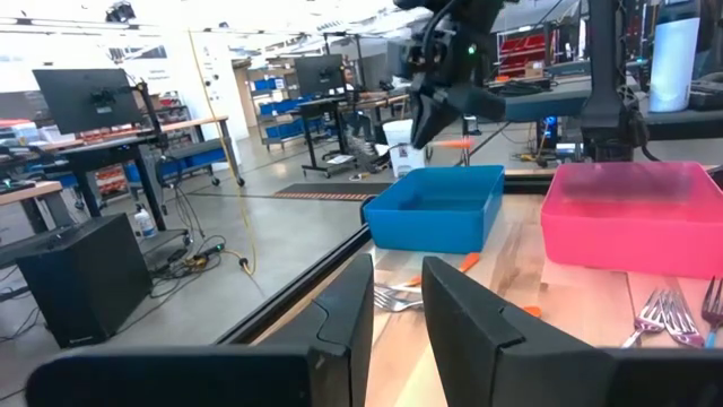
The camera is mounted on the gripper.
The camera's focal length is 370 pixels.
What distance is there between the surface at (x=151, y=106) and the surface at (x=95, y=60)?
A: 4.4ft
B: 9.0ft
Answer: B
In terms of distance to the camera, which is greater: the surface at (x=95, y=60) or the surface at (x=55, y=273)?
A: the surface at (x=55, y=273)
B: the surface at (x=95, y=60)
Answer: B
Can you tell if the surface at (x=673, y=28) is more than 1ft away from the camera?
A: No
B: Yes
Answer: B
Camera-to-surface at (x=151, y=106) range?
A: 9.3ft
B: 4.8ft
C: 17.8ft
D: 34.1ft
Answer: A
Determine the distance from the surface at (x=678, y=252) to the surface at (x=673, y=28).
A: 2.5ft
B: 1.4ft
Answer: A
Compute the depth of the surface at (x=612, y=138) in camera coordinates.
A: 2.0ft
B: 0.5ft
C: 0.3ft
D: 1.0ft
Answer: A
How far away does the surface at (x=119, y=283) sit from the point where this was shot?
A: 1.5ft
B: 7.3ft
C: 3.3ft
Answer: B
How far does the surface at (x=119, y=283) sit from the surface at (x=55, y=273)?
A: 5.9ft
B: 1.3ft
C: 2.8ft
D: 0.6ft
Answer: B
